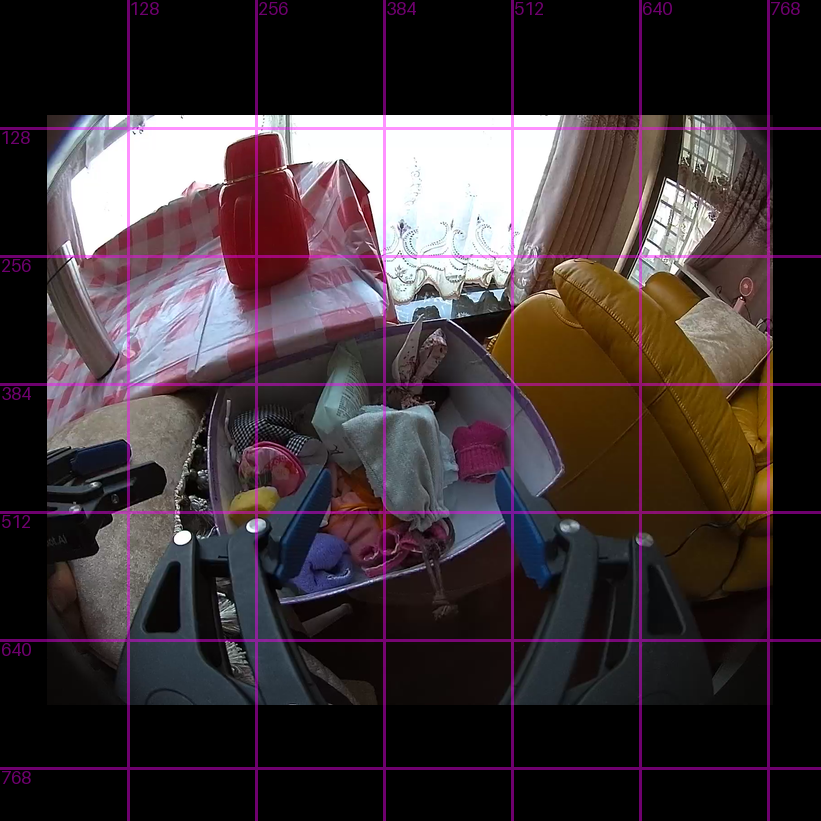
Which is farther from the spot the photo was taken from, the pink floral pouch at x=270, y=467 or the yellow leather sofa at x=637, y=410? the yellow leather sofa
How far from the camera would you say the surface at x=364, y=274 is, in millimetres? 357 mm
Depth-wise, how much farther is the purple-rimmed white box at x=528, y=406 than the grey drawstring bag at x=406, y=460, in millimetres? 42 mm
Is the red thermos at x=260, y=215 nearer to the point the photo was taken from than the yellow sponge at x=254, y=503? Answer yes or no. no
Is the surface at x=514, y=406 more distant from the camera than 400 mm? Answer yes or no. no
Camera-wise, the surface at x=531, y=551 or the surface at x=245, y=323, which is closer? the surface at x=531, y=551
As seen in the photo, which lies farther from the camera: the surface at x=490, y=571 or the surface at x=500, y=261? the surface at x=500, y=261
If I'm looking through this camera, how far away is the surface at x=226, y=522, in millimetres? 186 mm
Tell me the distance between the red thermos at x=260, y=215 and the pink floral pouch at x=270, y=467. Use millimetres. 297 mm
